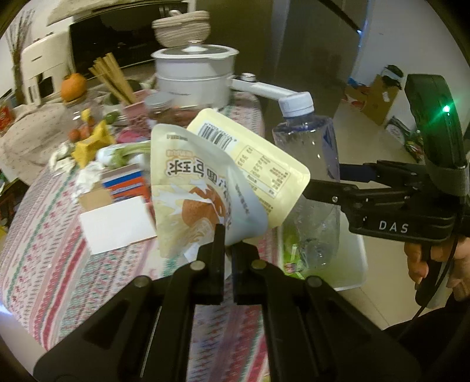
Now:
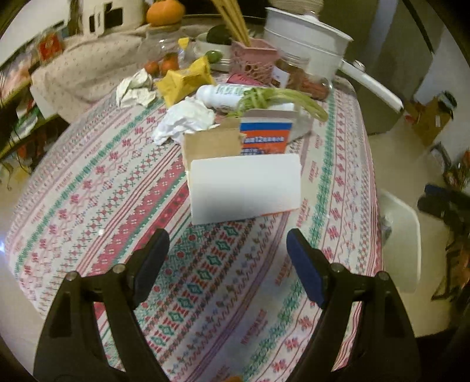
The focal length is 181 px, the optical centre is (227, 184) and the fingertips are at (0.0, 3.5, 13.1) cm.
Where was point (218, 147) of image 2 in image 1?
[98, 201]
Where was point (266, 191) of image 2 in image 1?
[124, 228]
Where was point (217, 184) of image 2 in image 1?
[96, 227]
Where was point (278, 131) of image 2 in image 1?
[134, 179]
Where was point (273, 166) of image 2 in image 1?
[125, 209]
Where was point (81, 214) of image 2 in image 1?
[39, 256]
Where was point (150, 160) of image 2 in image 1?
[71, 215]
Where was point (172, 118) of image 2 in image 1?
[75, 185]
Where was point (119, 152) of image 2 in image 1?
[55, 212]
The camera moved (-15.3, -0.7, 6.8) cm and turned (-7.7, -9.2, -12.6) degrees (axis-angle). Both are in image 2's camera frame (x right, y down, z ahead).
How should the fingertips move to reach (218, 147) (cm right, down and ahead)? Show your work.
In image 1: (98, 201)
Lens distortion: too large to triangulate
Depth by eye: about 19.5 cm
Right of the camera = (x - centre x) * depth / focal length = (218 - 227) * 19.5 / 181 = -1.0 cm
Down from the camera = (y - centre y) * depth / focal length = (147 - 184) * 19.5 / 181 = -4.0 cm
From the fingertips = (right, down, depth) - fingertips = (-1.0, -4.0, 19.5) - (0.0, 3.5, 13.1) = (-1.0, -7.5, 6.4) cm
If I closed now, would that point be between the fingertips? no
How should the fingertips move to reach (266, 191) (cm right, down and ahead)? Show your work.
In image 1: (124, 228)
Lens distortion: too large to triangulate
Depth by eye: about 18.4 cm
Right of the camera = (x - centre x) * depth / focal length = (266 - 227) * 18.4 / 181 = 4.0 cm
Down from the camera = (y - centre y) * depth / focal length = (191 - 184) * 18.4 / 181 = 0.7 cm
From the fingertips = (right, down, depth) - fingertips = (4.0, 0.7, 18.4) - (0.0, 3.5, 13.1) = (4.0, -2.8, 5.3) cm
If I closed now, would that point be between the fingertips? no
